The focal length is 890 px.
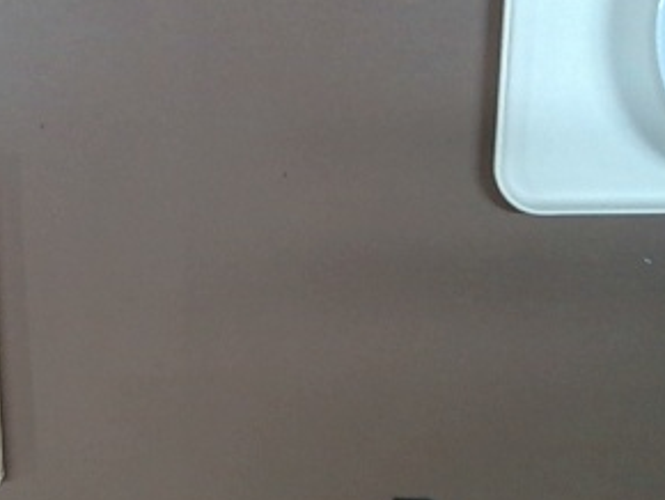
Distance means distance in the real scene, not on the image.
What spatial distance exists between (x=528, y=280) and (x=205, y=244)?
0.23m

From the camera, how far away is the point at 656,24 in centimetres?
61.5

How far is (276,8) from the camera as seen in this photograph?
578mm

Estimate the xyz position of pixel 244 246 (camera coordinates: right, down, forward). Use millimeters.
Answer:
(-62, -2, 615)

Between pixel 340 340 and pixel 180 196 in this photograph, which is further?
pixel 340 340

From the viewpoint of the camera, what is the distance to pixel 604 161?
2.080 ft

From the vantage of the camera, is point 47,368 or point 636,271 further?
point 636,271

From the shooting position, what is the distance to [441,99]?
0.61 m

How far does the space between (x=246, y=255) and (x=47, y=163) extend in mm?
151

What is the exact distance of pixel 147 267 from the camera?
608 millimetres

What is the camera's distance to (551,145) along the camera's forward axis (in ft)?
2.05

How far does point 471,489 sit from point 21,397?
33.5 centimetres

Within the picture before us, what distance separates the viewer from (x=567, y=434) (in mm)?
683

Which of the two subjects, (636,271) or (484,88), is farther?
(636,271)

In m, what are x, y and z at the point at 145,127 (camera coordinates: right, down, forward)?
(-0.125, -0.082, 0.584)

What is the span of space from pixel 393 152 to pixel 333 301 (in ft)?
0.37

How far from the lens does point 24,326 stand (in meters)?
0.60

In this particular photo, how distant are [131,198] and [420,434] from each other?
27.0cm

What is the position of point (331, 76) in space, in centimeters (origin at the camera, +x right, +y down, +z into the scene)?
(-0.2, -11.5, 59.5)

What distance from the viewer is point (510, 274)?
0.65 metres
